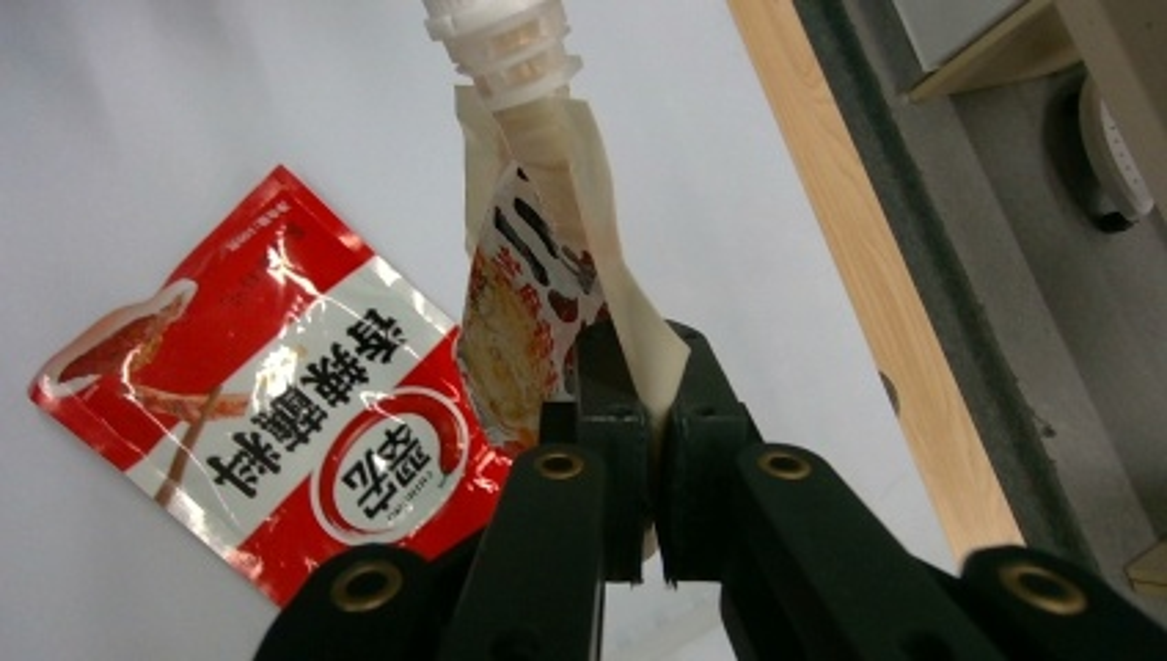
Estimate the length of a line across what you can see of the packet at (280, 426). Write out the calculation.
True span ≈ 15.4 cm
Edges: (188, 527), (411, 284)
Span in the image = √((411 - 188)² + (527 - 284)²) = 330 px
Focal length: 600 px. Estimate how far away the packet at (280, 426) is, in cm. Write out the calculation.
Distance from the camera = focal length × true span / span in the image = 600 × 15.4 / 330 = 28.0 cm
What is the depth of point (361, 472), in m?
0.295
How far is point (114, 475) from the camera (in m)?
0.270
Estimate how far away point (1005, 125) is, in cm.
148.8
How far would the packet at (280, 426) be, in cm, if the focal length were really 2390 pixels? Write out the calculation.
Distance from the camera = focal length × true span / span in the image = 2390 × 15.4 / 330 = 111.5 cm
